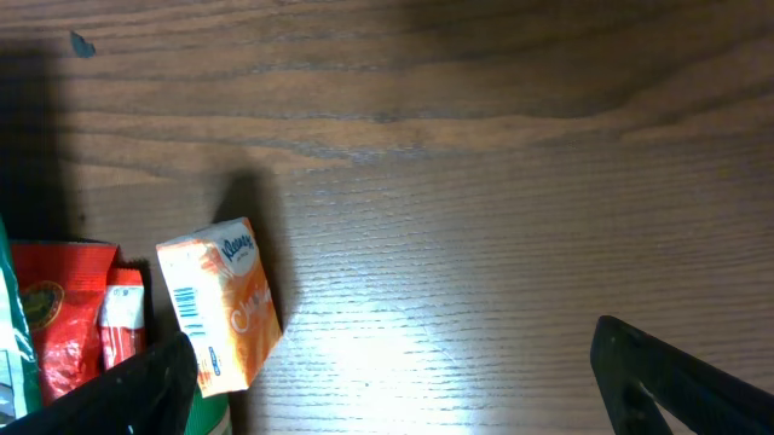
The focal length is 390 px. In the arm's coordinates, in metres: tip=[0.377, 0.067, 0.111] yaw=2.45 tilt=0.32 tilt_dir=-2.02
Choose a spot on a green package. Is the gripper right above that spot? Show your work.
Green package: pixel (19, 392)
Going straight down, the gripper lands at: (401, 253)
Gap right in the image ≈ -0.195 m
Gap up in the image ≈ -0.069 m
Image right, in the arm's axes = (cos(yaw), sin(yaw)) = (cos(2.45), sin(2.45)) = (-0.770, 0.638)
Image up, in the arm's axes = (-sin(yaw), cos(yaw)) = (-0.638, -0.770)
Move = gap right × image right + gap up × image up = -0.195 × (-0.770, 0.638) + (-0.069) × (-0.638, -0.770) = (0.194, -0.071) m
New position = tip + move = (0.377, 0.067) + (0.194, -0.071) = (0.571, -0.004) m
Length of the move = √(0.194² + (-0.071)²) = 0.207 m
Lined up (within 0.02 m)? 0.207 ≥ 0.02, so no
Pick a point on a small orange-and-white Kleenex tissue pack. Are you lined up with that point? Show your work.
Small orange-and-white Kleenex tissue pack: pixel (211, 260)
Going straight down, the gripper lands at: (401, 253)
Gap right in the image ≈ -0.081 m
Gap up in the image ≈ 0.007 m
Image right, in the arm's axes = (cos(yaw), sin(yaw)) = (cos(2.45), sin(2.45)) = (-0.770, 0.638)
Image up, in the arm's axes = (-sin(yaw), cos(yaw)) = (-0.638, -0.770)
Move = gap right × image right + gap up × image up = -0.081 × (-0.770, 0.638) + 0.007 × (-0.638, -0.770) = (0.058, -0.057) m
New position = tip + move = (0.377, 0.067) + (0.058, -0.057) = (0.435, 0.010) m
Length of the move = √(0.058² + (-0.057)²) = 0.081 m
Lined up (within 0.02 m)? 0.081 ≥ 0.02, so no
